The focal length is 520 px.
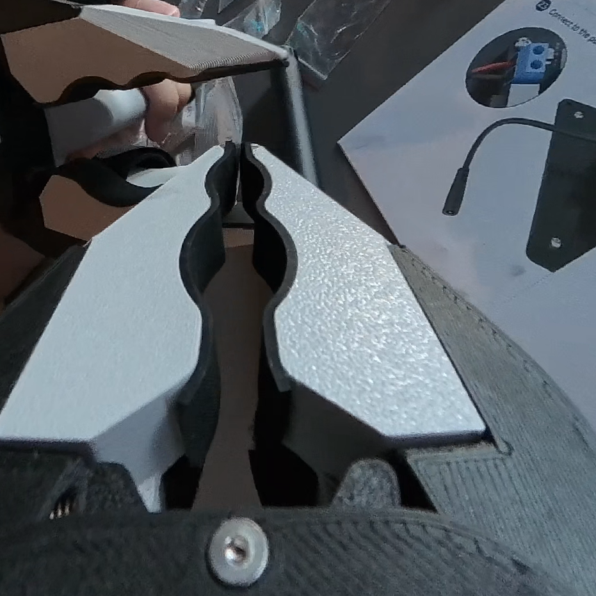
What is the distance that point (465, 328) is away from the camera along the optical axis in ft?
0.277

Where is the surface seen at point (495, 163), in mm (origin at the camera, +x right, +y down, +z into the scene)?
(69, -50, 185)

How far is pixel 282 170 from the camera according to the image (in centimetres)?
11.6

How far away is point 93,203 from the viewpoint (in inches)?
6.75

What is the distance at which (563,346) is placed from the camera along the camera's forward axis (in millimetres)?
156

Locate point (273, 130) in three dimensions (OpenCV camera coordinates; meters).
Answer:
(-0.014, -0.090, 0.260)

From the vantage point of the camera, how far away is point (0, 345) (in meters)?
0.076

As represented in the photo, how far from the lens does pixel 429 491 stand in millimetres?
67

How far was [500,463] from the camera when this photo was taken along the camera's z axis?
70mm

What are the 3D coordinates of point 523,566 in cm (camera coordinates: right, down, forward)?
(2.1, 2.4, 5.8)

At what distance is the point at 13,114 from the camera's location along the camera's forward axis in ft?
0.560

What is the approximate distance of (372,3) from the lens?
241mm
